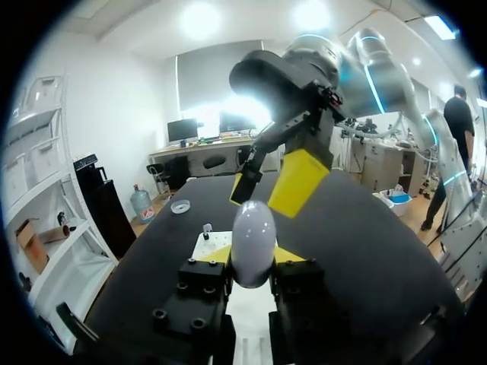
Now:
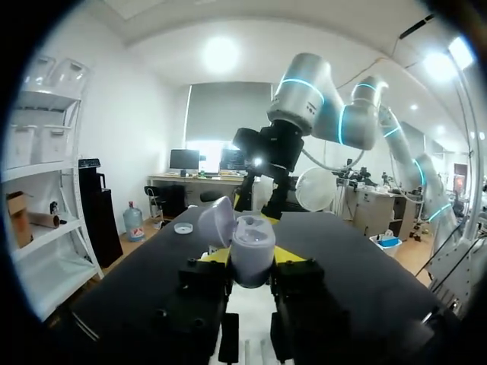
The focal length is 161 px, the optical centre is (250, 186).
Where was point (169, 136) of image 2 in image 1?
[163, 110]
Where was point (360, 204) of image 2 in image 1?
[368, 157]
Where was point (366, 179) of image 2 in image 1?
[372, 131]
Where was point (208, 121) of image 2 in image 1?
[200, 87]
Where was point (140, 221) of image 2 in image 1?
[148, 202]
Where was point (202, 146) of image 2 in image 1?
[199, 112]
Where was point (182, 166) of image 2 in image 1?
[181, 136]
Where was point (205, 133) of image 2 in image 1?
[200, 99]
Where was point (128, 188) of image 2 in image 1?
[130, 172]
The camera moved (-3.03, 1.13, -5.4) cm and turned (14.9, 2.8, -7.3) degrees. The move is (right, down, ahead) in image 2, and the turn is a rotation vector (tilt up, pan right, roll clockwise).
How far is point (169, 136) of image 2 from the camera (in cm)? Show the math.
Same point in image 1: (163, 110)
Lens distortion: too large to triangulate
Depth ≈ 256.2 cm
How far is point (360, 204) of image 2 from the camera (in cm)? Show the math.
Same point in image 1: (368, 157)
Lens distortion: too large to triangulate
Depth ≈ 162.7 cm
